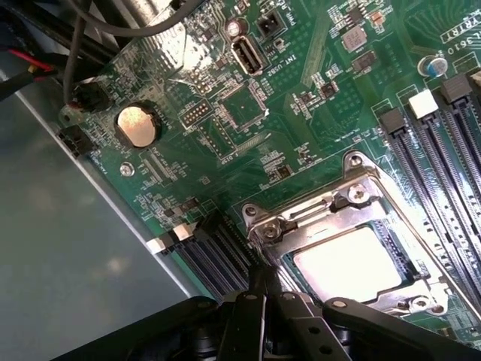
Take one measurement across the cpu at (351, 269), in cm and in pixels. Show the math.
Physical size: about 4.2 cm
Edges: (311, 286), (389, 254)
Size in pixels = sqrt((389 - 311)^2 + (286 - 254)^2) = 84 px
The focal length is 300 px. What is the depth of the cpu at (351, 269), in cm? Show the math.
Distance from the camera = focal length * physical size / size in pixels = 300 * 4.2 / 84 = 15.0 cm
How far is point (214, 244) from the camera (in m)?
0.16
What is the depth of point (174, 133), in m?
0.15
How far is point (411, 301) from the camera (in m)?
0.15
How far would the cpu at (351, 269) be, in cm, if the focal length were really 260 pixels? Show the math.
Distance from the camera = focal length * physical size / size in pixels = 260 * 4.2 / 84 = 13.0 cm
